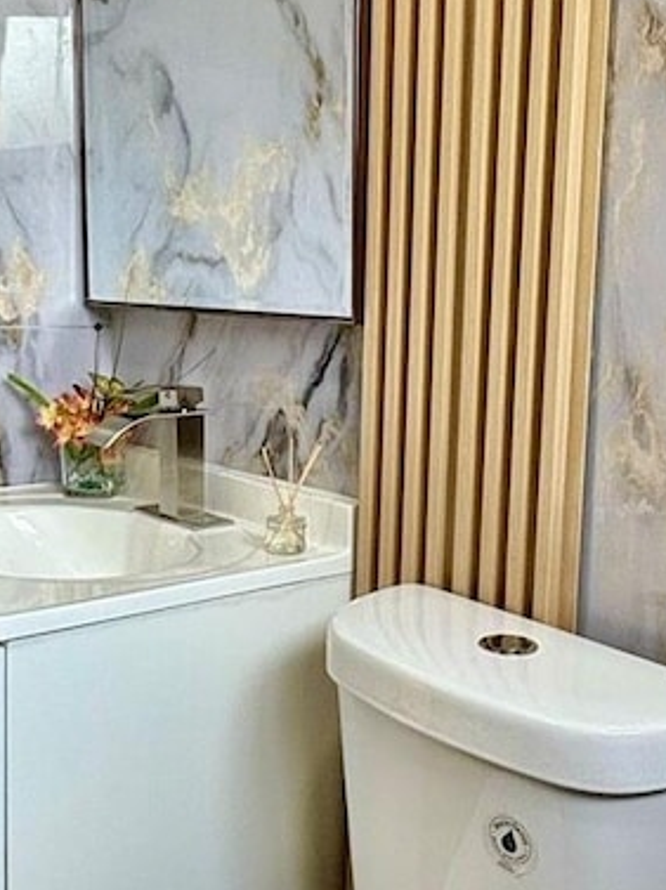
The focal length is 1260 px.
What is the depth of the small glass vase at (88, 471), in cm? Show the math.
Edge pixels: (60, 471), (126, 471)
Physical size ≈ 9.9 cm
Size in pixels = 126 - 60 = 66 px
Depth = focal length · physical size / size in pixels = 1260 · 9.9 / 66 = 189.0 cm
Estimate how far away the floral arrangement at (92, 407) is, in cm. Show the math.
Edge pixels: (13, 390), (158, 389)
Physical size ≈ 21.6 cm
Size in pixels = √((158 - 13)² + (390 - 389)²) = 145 px
Depth = focal length · physical size / size in pixels = 1260 · 21.6 / 145 = 187.7 cm
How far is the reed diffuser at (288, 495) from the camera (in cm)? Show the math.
Edge pixels: (294, 438), (271, 554)
Physical size ≈ 15.2 cm
Size in pixels = √((294 - 271)² + (554 - 438)²) = 118 px
Depth = focal length · physical size / size in pixels = 1260 · 15.2 / 118 = 162.3 cm
